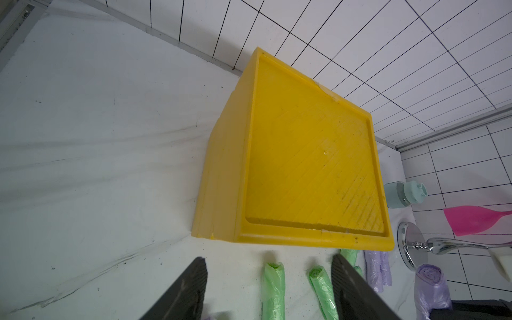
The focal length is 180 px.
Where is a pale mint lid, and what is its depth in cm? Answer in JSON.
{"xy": [415, 190], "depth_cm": 55.7}
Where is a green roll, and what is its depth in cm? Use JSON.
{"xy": [272, 292], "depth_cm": 31.7}
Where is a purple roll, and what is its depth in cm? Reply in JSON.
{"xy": [431, 286], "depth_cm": 24.5}
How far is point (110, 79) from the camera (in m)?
0.314
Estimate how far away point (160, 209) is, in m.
0.297
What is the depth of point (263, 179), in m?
0.156
